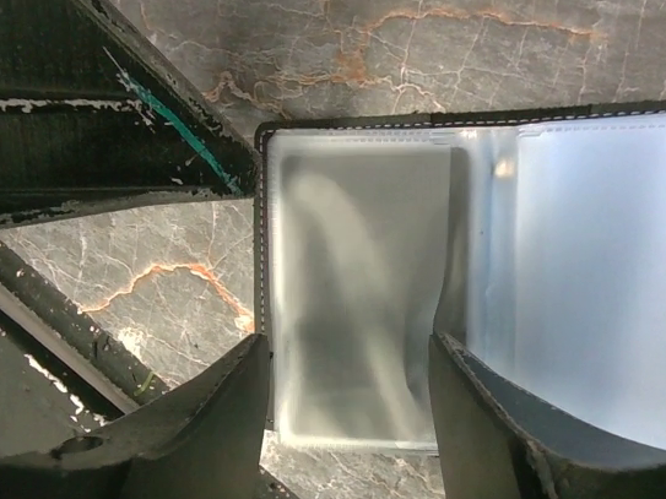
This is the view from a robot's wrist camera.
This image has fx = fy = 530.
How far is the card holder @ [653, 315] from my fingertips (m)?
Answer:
Roughly 0.080 metres.
